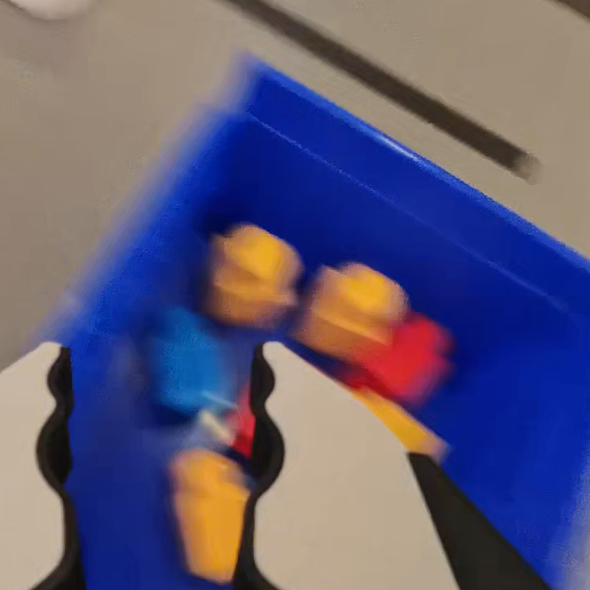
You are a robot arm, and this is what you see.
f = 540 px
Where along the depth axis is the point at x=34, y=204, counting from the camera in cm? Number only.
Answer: 31.4
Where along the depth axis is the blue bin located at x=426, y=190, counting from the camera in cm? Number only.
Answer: 29.2
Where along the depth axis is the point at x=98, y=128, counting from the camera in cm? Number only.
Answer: 35.2
